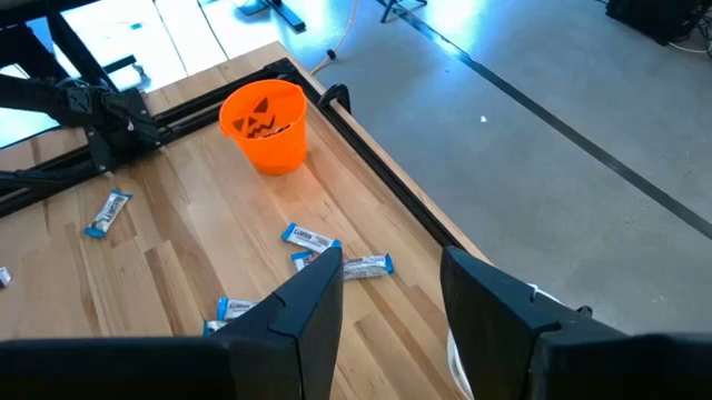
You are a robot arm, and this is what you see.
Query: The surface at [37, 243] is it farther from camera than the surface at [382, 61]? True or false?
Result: False
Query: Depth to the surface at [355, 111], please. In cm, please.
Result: 201 centimeters
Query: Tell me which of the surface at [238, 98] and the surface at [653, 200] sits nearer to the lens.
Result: The surface at [238, 98]
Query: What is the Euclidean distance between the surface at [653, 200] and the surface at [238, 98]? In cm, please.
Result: 182 centimeters
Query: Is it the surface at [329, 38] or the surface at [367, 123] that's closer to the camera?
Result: The surface at [367, 123]
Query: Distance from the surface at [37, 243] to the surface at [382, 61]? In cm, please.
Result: 201 centimeters
